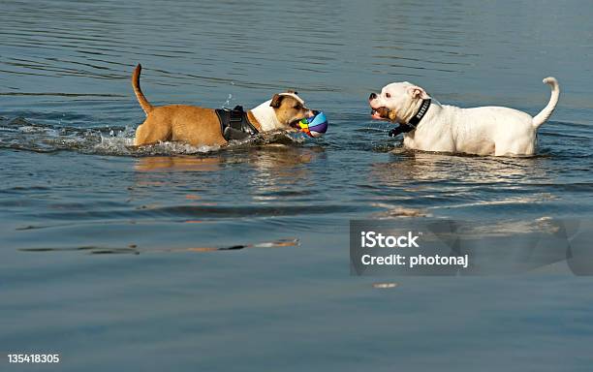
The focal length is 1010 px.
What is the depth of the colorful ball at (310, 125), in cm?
1128.9
